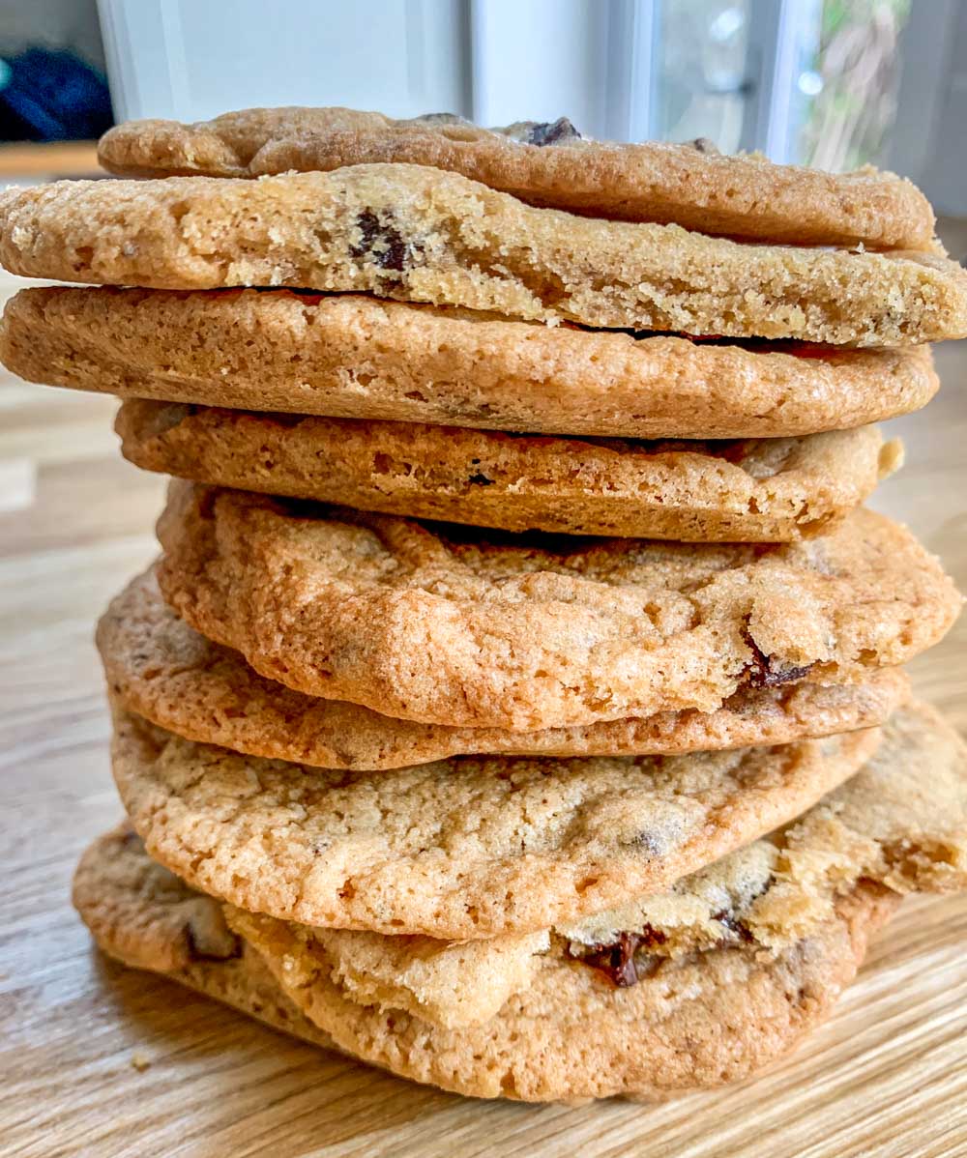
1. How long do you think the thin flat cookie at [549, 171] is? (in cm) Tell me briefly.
close to 8.2 centimetres
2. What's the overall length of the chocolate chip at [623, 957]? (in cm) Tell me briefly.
Roughly 1.1 centimetres at its longest.
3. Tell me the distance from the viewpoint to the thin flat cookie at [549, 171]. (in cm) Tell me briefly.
Close to 14.9 centimetres.
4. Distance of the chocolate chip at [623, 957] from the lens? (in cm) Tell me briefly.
That's 16.9 centimetres.
